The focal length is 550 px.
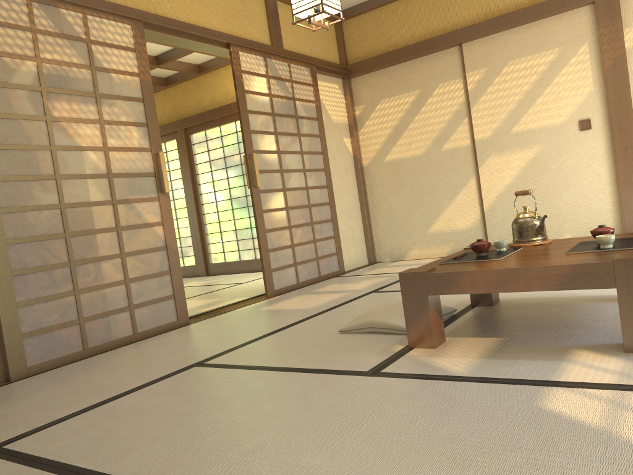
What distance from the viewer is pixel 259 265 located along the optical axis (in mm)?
7676

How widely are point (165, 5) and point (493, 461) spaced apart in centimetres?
419

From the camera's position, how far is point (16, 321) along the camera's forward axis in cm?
309

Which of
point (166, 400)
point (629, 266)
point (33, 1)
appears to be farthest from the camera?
point (33, 1)

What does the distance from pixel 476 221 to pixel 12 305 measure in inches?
177

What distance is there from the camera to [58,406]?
2406 millimetres

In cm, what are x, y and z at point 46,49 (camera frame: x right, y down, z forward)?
(-168, -117, 340)

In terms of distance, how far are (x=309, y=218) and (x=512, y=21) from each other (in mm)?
2783

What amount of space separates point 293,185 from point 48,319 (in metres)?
2.70

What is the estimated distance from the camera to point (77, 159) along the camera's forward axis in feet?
11.5

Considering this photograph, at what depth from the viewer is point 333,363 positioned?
2.44 metres

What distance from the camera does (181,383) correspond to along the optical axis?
97.8 inches

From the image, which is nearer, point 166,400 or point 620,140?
point 166,400

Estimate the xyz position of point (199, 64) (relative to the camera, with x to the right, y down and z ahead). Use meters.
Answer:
(-1.67, -2.47, 7.80)

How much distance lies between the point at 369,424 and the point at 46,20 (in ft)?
10.4

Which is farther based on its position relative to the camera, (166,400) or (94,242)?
(94,242)

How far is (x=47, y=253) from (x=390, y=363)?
2.20m

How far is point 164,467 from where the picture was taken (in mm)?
1597

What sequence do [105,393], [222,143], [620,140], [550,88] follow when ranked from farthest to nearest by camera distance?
[222,143] > [550,88] > [620,140] > [105,393]

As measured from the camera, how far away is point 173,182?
851cm

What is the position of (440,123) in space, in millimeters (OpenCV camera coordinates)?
(1360, -1252, 6015)

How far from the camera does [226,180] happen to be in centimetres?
788
